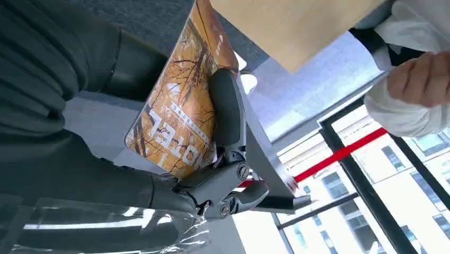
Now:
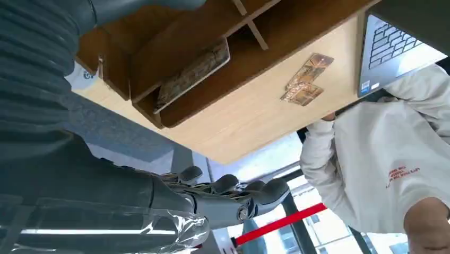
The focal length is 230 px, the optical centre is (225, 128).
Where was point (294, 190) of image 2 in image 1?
[341, 130]
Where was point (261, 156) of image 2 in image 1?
[302, 99]
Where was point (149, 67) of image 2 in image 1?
out of view
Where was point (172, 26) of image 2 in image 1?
out of view
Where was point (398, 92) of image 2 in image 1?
out of view
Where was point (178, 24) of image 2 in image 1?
out of view
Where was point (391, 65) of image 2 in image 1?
out of view
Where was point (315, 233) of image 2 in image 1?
[370, 169]
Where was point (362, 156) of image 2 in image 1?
out of view
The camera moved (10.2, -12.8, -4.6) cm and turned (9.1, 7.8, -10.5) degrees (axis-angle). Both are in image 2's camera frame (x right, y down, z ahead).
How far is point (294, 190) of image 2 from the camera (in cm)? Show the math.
In image 1: (341, 130)
Lens distortion: small
Without the rotation = (341, 130) rotated by (-9.1, -7.8, 10.5) degrees = (301, 183)
Disparity in x = 301 - 294 = 7 px, too small to triangulate
Depth by eye ≈ 417.2 cm
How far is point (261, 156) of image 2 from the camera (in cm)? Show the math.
In image 1: (302, 99)
Lens distortion: small
Without the rotation = (302, 99) rotated by (-9.1, -7.8, 10.5) degrees = (269, 147)
Disparity in y = 147 - 156 = -9 px, too small to triangulate
Depth by eye ≈ 307.8 cm
